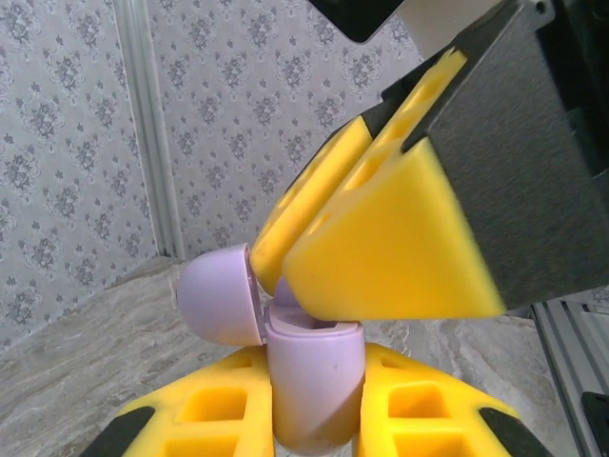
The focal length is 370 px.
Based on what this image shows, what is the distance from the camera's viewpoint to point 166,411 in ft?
0.198

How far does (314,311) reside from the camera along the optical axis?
7.7 centimetres

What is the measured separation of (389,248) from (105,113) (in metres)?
0.733

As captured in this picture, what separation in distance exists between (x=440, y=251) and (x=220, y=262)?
0.041 meters

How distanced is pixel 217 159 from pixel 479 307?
719 millimetres

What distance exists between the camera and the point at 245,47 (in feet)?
2.089

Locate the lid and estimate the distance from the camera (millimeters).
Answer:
(217, 296), 71 millimeters

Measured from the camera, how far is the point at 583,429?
0.395m

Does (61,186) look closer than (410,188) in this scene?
No

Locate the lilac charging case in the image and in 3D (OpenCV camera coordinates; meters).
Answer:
(306, 360), at (0.000, 0.024, 0.069)

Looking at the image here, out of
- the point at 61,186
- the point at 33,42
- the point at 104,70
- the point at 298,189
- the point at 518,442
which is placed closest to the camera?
the point at 518,442

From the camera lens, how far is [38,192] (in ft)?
1.843

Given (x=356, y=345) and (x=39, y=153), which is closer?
(x=356, y=345)

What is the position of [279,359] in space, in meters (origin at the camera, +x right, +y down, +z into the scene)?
(-0.006, 0.025, 0.071)

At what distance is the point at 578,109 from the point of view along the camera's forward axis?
0.084 meters

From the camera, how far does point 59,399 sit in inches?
17.26

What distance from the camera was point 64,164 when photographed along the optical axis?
597 mm

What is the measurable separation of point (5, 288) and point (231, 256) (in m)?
0.627

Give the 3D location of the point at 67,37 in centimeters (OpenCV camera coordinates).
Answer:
(-37.9, -30.0, 57.8)
